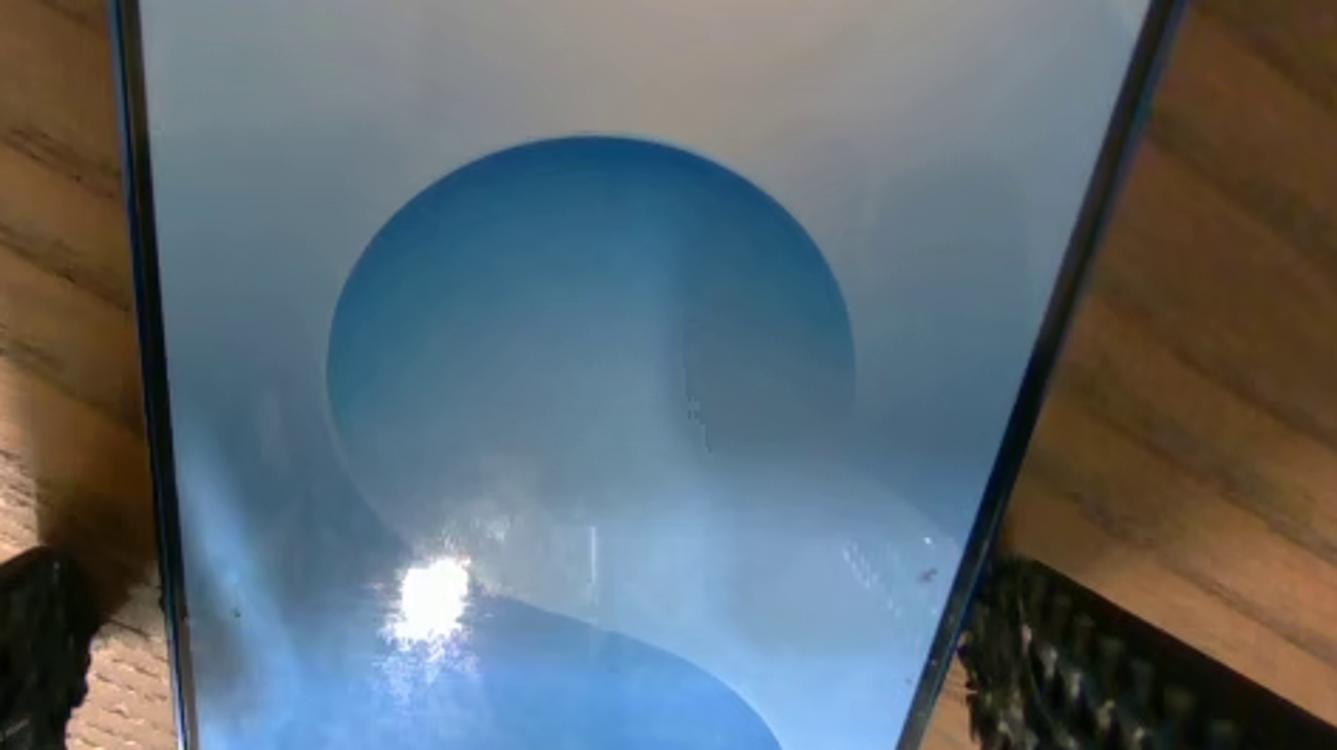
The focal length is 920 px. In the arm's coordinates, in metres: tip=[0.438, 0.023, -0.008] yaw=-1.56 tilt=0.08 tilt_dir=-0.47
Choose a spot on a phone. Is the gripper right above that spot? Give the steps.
Phone: at (638, 63)
Where the gripper would land: (526, 604)
Error right in the image ≈ 0.008 m
Error up in the image ≈ 0.056 m
Image right, in the arm's axes = (cos(yaw), sin(yaw)) = (cos(-1.56), sin(-1.56)) = (0.011, -1.000)
Image up, in the arm's axes = (-sin(yaw), cos(yaw)) = (1.000, 0.011)
Move = error right × image right + error up × image up = 0.008 × (0.011, -1.000) + 0.056 × (1.000, 0.011) = (0.056, -0.007) m
Target = tip + move = (0.438, 0.023) + (0.056, -0.007) = (0.494, 0.016) m
Length of the move = √(0.056² + (-0.007)²) = 0.056 m
Lined up (within 0.02 m)? 0.056 ≥ 0.02, so no
